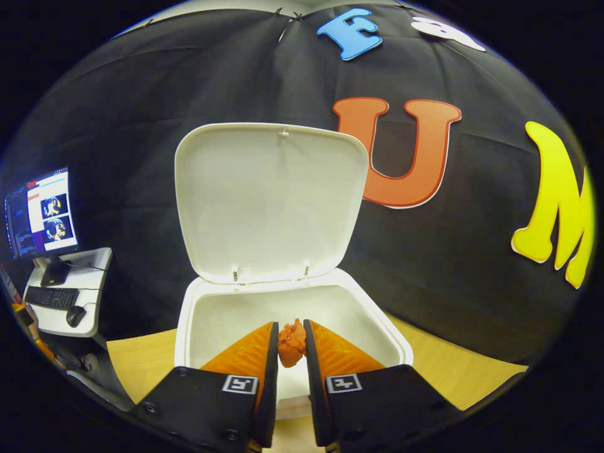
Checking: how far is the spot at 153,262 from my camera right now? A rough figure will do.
74 cm.
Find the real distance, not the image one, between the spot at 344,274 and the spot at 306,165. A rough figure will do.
18 cm.
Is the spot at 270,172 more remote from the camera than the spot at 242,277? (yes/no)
No.
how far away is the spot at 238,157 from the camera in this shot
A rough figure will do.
17 cm.
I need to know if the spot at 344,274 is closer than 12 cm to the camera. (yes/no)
No.
